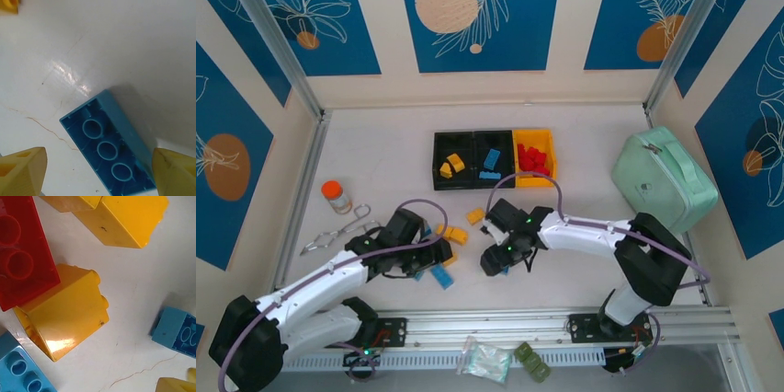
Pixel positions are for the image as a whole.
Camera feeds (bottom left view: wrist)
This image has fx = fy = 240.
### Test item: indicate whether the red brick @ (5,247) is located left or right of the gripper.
left

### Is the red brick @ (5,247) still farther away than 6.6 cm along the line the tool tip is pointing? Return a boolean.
false

